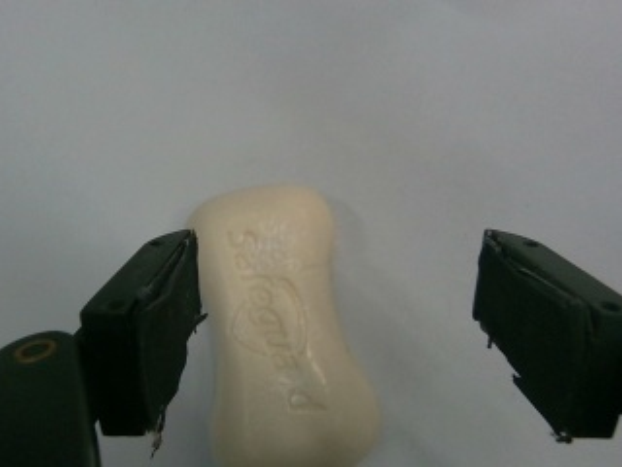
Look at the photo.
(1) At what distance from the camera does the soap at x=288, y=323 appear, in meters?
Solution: The depth is 0.128 m.
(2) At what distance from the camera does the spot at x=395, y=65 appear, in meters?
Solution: The depth is 0.186 m.
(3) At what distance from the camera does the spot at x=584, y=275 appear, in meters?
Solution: The depth is 0.078 m.
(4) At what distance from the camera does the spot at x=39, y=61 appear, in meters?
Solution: The depth is 0.180 m.
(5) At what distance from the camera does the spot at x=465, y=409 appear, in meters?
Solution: The depth is 0.150 m.
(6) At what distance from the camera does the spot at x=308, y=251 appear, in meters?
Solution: The depth is 0.138 m.
